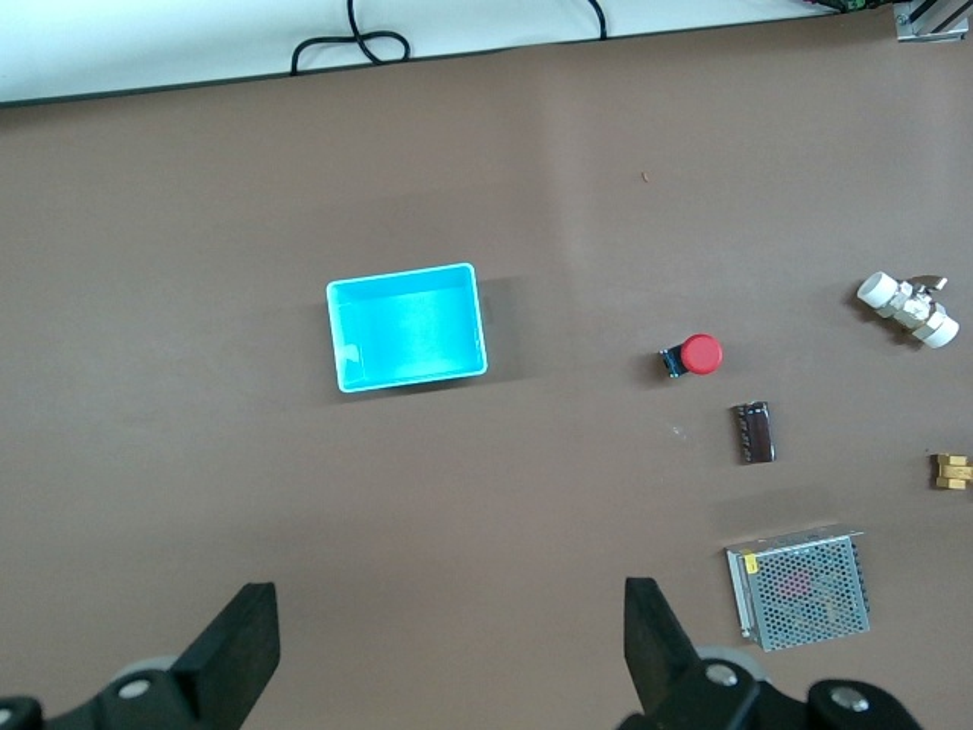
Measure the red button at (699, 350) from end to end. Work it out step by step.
Actual size: about 3.7 cm
Endpoints: (693, 337), (711, 372)
Apparent size = sqrt((711 - 693)^2 + (372 - 337)^2) = 39 px
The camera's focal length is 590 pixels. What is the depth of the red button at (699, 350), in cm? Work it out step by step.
Distance from the camera = focal length * actual size / apparent size = 590 * 3.7 / 39 = 56.0 cm
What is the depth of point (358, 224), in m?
0.64
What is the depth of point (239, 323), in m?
0.64
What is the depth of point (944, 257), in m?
0.63
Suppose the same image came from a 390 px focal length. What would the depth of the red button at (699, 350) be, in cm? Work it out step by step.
Distance from the camera = focal length * actual size / apparent size = 390 * 3.7 / 39 = 37.0 cm
